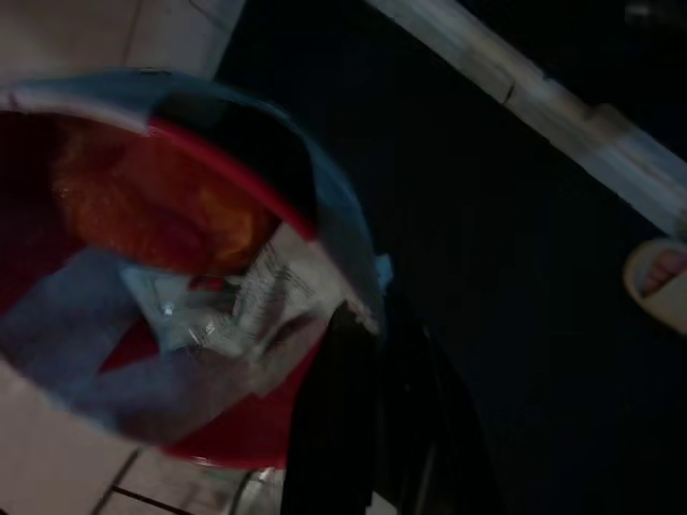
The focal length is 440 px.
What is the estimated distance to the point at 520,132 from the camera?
0.679 m

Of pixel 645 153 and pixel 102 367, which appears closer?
pixel 102 367

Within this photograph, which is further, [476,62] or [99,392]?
[476,62]

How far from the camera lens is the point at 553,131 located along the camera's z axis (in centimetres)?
66.0

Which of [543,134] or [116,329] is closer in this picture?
[116,329]

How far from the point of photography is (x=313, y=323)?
5.46 inches

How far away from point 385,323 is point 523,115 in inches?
26.85

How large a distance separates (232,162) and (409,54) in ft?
2.294

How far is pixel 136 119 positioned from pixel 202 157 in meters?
0.014

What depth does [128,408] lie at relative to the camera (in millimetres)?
141

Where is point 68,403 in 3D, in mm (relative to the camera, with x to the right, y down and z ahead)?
(-87, 46, 134)

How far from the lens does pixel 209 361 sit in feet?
0.505

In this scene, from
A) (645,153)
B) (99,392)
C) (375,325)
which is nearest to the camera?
(375,325)

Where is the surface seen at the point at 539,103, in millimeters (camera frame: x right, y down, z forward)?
(286, -229, 653)

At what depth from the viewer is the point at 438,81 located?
691mm

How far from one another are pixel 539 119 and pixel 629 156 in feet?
0.453

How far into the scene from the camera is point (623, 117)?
2.039 feet

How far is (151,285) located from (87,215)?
0.031 m

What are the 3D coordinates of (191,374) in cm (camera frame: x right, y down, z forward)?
(-5.6, 4.2, 15.5)

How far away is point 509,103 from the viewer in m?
0.668

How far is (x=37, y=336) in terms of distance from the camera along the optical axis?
0.446ft

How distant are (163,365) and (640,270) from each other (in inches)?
29.73

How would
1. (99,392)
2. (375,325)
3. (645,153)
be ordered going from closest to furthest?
(375,325), (99,392), (645,153)
